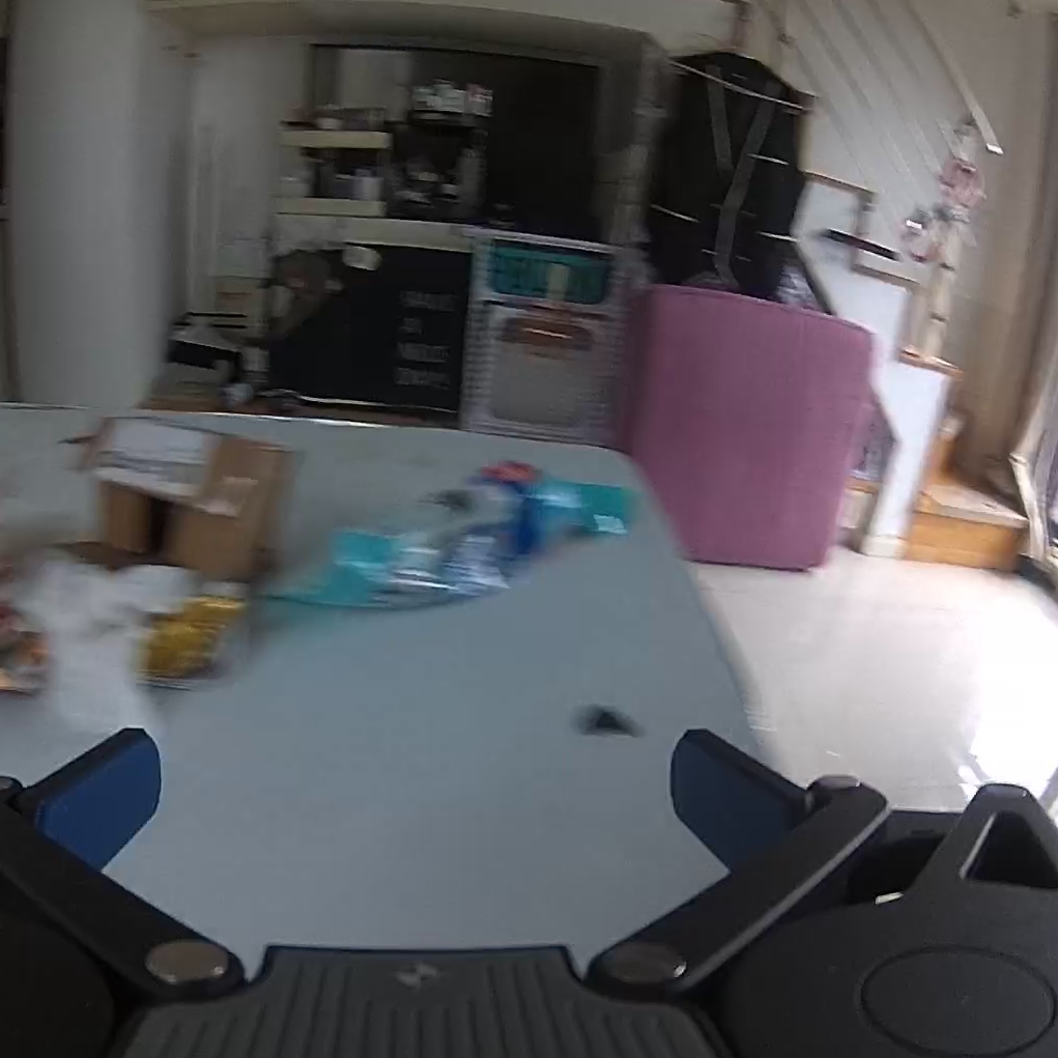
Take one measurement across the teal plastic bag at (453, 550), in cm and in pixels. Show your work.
Real size ≈ 6.5 cm
Edge pixels: (431, 499), (474, 597)
Size in pixels = sqrt((474 - 431)^2 + (597 - 499)^2) = 107 px
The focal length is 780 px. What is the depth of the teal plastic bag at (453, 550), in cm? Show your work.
Distance from the camera = focal length * real size / size in pixels = 780 * 6.5 / 107 = 47.4 cm
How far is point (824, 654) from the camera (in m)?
1.806
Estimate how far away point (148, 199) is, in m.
2.081
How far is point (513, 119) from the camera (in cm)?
218.3
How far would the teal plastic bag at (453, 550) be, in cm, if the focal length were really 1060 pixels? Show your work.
Distance from the camera = focal length * real size / size in pixels = 1060 * 6.5 / 107 = 64.4 cm
